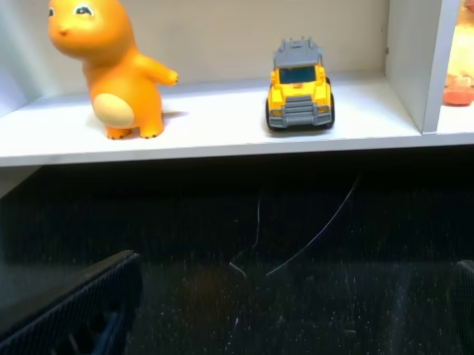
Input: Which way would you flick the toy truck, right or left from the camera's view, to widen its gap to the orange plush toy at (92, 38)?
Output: right
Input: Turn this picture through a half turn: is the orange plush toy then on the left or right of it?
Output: right
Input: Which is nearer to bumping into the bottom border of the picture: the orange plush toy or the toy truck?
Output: the toy truck
